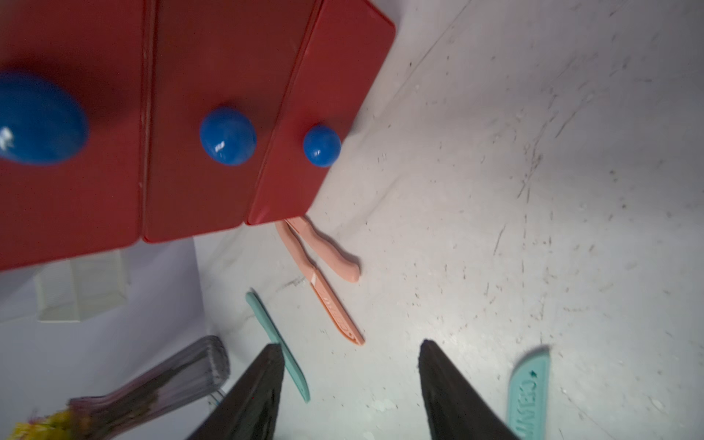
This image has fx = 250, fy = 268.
Question: Along the direction of approach, how far does the top round blue knob located at (x=228, y=136) lie ahead of the tips? (in centimetres)
Answer: 8.5 cm

Question: Work out how far left or right the top round blue knob located at (x=228, y=136) is from the claw. (in centimetres)
Answer: Left 7.1 cm

